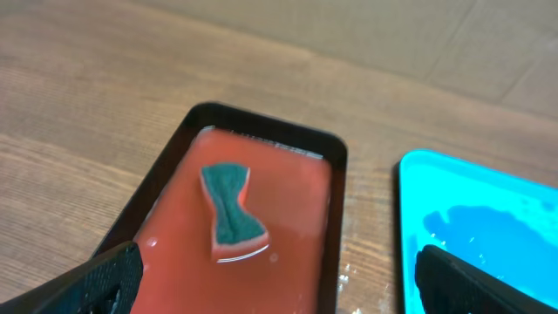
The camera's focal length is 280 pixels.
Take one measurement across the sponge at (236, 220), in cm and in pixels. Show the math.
Real span ≈ 9.4 cm
Opposite edges: (229, 163), (241, 258)
Span in pixels = √((241 - 229)² + (258 - 163)²) = 96 px
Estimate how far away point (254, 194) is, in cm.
30.9
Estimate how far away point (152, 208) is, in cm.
27.7
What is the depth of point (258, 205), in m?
0.302
